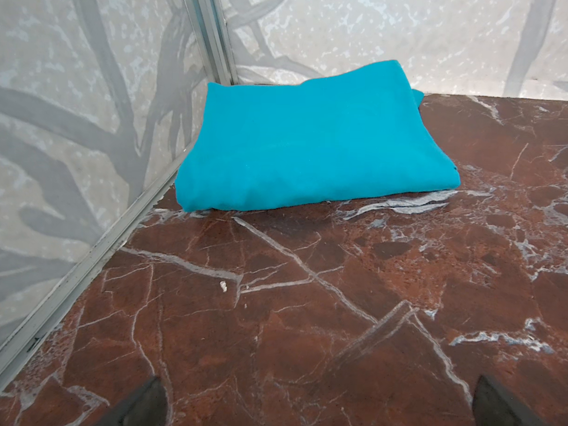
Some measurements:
Input: what depth is point column 109, row 331 at
Give it in inches. Tell me briefly.
Output: Estimated at 8.4 inches.
Input: What distance separates point column 482, row 384 from point column 271, row 242? Give it in inches. Tell me briefly.
Output: 6.9 inches
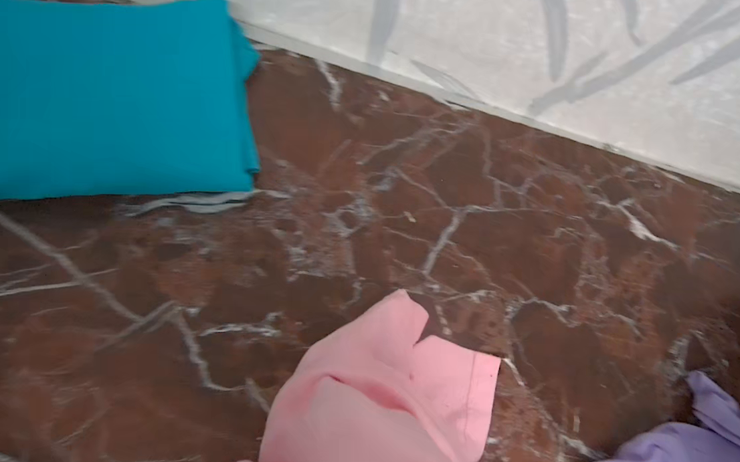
Input: what depth is point column 564, row 327 at
Give it in inches. Tell me briefly.
Output: Estimated at 16.3 inches.
Input: What distance separates point column 201, row 271 from point column 589, row 188? Give it in inches. Tell me briefly.
Output: 16.2 inches
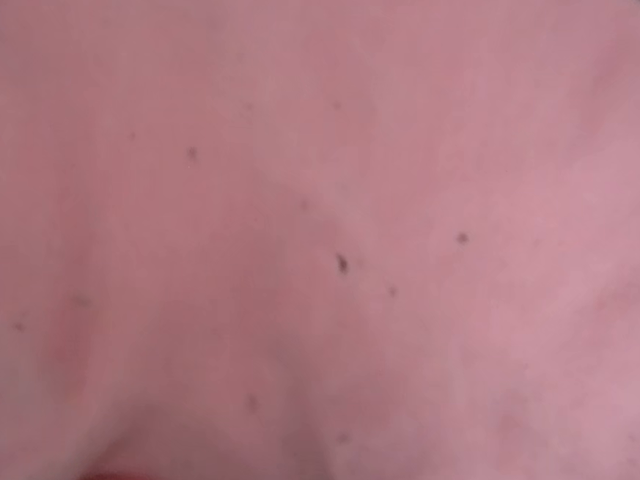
Input: what depth is point column 432, row 349 at
Give it in inches. Tell me briefly.
Output: Estimated at 3.9 inches.
Input: What distance separates point column 385, row 249 from point column 517, row 237? Give it in inches. Tell me briefly.
Output: 1.0 inches
